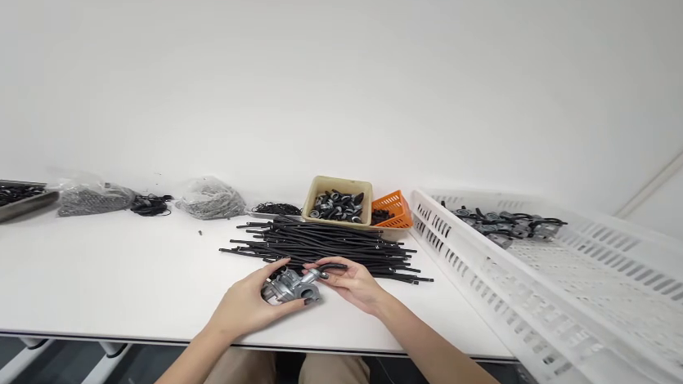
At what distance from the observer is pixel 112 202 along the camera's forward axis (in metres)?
0.570

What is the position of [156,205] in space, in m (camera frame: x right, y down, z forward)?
(-0.468, 0.044, 0.606)

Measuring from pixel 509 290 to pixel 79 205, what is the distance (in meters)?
0.875

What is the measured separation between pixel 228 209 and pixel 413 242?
0.468 metres

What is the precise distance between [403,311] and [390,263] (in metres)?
0.167

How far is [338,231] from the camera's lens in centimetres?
54.7

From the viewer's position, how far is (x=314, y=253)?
0.476 meters

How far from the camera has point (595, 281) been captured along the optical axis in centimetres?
58.1

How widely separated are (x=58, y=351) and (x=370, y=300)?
48.41 inches

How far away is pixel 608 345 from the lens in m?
0.255

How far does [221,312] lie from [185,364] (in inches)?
2.90

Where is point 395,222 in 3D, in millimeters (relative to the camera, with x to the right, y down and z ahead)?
(117, 91, 575)

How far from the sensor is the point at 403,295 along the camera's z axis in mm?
436

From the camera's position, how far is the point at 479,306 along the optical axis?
421 millimetres

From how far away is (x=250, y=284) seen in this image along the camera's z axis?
311 millimetres

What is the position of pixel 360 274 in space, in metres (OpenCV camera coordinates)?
(0.029, 0.166, 0.376)

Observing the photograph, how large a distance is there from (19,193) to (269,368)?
0.802 meters

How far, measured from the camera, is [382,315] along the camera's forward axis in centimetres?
33.9
